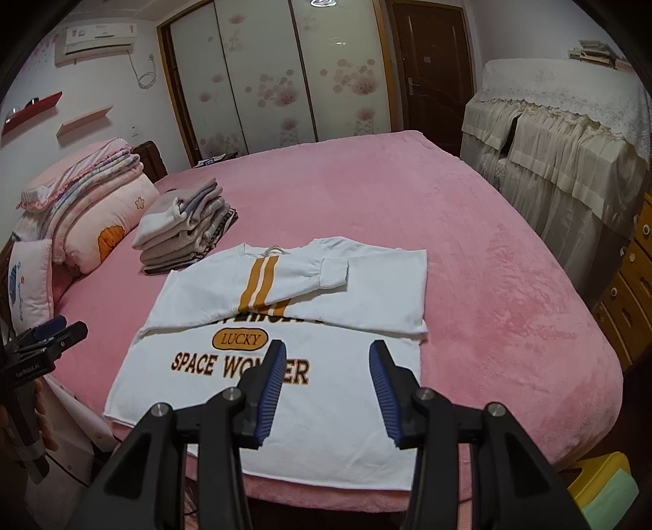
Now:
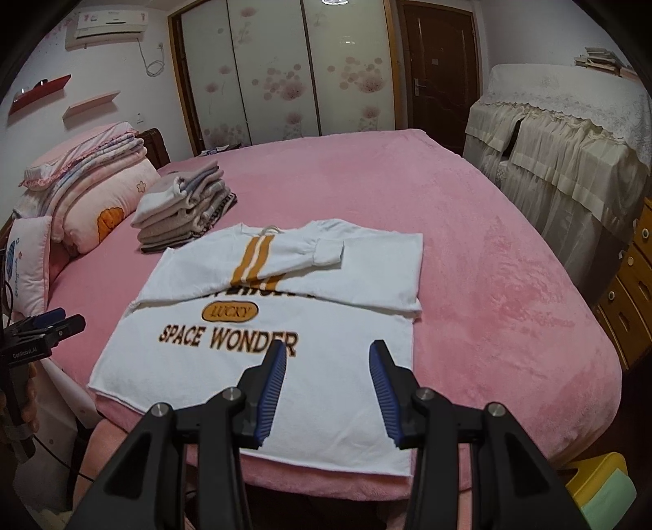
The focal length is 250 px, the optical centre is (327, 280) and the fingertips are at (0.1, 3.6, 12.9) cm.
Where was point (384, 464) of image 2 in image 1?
[396, 480]
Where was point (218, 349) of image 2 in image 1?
[231, 377]
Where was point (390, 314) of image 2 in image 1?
[398, 337]
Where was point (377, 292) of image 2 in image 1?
[384, 315]
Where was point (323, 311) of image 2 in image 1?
[332, 336]
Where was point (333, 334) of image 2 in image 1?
[343, 360]
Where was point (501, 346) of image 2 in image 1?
[505, 364]
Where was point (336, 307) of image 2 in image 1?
[344, 332]
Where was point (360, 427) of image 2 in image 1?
[372, 448]
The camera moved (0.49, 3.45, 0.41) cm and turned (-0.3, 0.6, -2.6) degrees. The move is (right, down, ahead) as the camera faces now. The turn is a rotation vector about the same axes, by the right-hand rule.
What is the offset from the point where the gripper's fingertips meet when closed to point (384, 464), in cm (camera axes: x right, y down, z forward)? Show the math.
In image 1: (396, 480)
Lens distortion: too large to triangulate
Depth ~ 19.4 cm
Right of the camera ~ 5.6 cm
Down from the camera ~ 18.2 cm
Offset = (right, down, depth) - fingertips = (5.6, 18.2, 19.4) - (0.1, 3.6, 12.9) = (5.5, 14.6, 6.5) cm
If I closed now, would that point be between the fingertips? no
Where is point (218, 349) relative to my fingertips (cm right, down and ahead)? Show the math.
In image 1: (231, 377)
Lens distortion: too large to triangulate
Depth ~ 30.3 cm
Right of the camera ~ -14.7 cm
Down from the camera ~ 9.2 cm
Offset = (right, down, depth) - fingertips = (-14.7, 9.2, 30.3) - (0.1, 3.6, 12.9) = (-14.8, 5.6, 17.4) cm
If I closed now, would that point be between the fingertips? no
